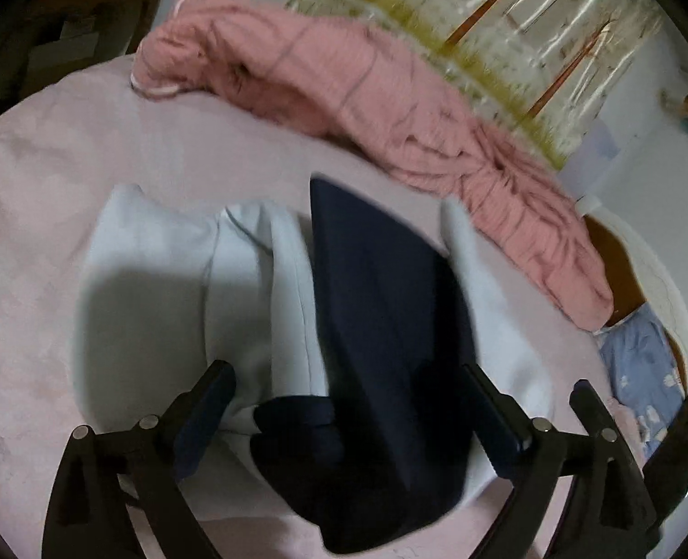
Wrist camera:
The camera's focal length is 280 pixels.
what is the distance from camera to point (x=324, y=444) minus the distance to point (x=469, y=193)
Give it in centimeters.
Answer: -47.7
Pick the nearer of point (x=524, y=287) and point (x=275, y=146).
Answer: point (x=275, y=146)
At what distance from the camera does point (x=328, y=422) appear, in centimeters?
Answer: 8.4
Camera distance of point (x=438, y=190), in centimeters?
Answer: 53.9
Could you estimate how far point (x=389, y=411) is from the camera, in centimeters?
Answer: 8.7
